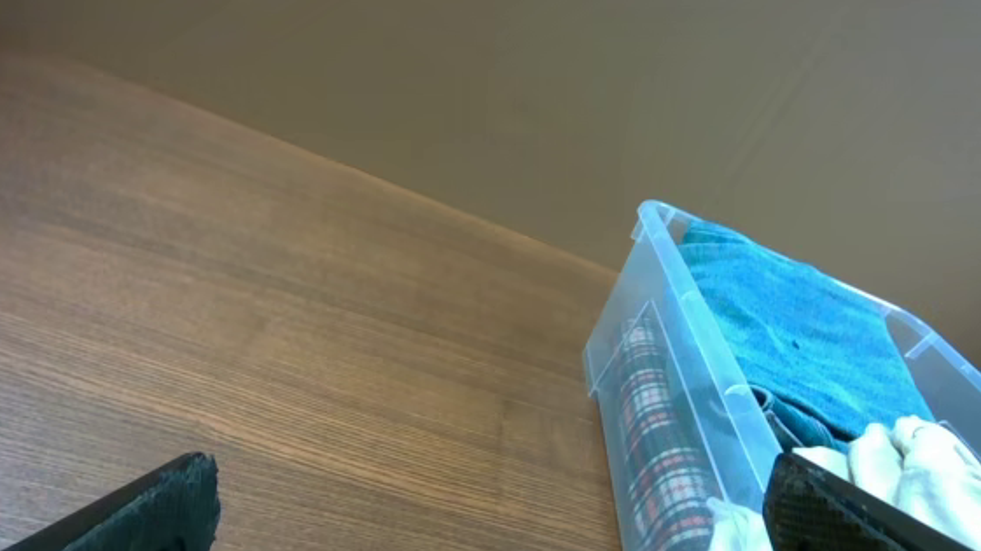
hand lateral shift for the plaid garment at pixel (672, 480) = 9.2 cm to the right
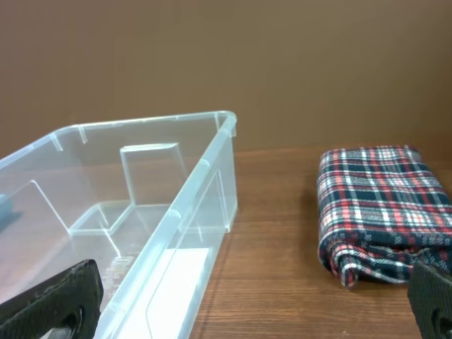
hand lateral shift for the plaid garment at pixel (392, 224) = 12.7 cm to the right
